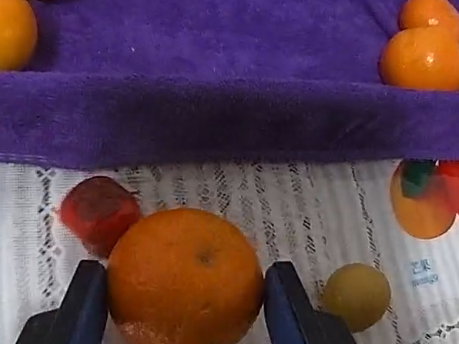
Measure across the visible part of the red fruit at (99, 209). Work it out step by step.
True size ~ 2.0 cm
Edge pixels: (77, 239), (119, 185)
Size in pixels = sqrt((119 - 77)**2 + (239 - 185)**2) = 68 px
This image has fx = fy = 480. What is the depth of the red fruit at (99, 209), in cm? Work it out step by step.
Distance = focal length * true size / size in pixels = 480 * 2.0 / 68 = 14.1 cm
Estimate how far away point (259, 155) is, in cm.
17.5
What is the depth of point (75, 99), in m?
0.132
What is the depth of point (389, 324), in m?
0.162
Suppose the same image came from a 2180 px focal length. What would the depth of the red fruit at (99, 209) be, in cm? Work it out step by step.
Distance = focal length * true size / size in pixels = 2180 * 2.0 / 68 = 64.1 cm
